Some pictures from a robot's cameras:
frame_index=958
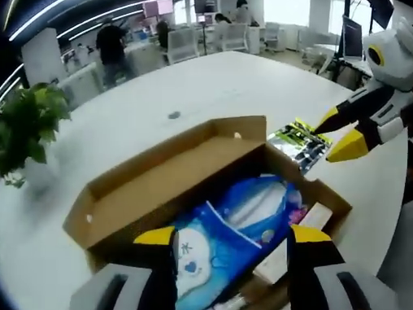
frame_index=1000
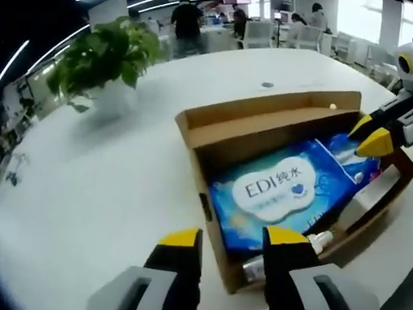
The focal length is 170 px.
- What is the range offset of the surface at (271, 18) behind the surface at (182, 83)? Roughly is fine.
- 2021 millimeters more distance.
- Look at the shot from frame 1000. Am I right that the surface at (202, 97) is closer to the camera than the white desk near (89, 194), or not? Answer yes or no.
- no
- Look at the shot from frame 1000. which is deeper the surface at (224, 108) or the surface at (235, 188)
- The surface at (224, 108), it's more distant.
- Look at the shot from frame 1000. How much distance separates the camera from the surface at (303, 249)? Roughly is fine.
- 73 millimeters, roughly.
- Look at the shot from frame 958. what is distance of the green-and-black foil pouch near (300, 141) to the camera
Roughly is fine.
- It's 344 millimeters away.
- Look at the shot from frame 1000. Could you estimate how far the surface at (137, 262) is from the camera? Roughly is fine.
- Looks like 189 millimeters.
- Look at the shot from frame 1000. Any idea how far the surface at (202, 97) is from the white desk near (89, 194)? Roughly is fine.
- Approximately 380 millimeters.
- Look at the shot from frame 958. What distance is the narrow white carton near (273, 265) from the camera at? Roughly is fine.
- Around 140 millimeters.
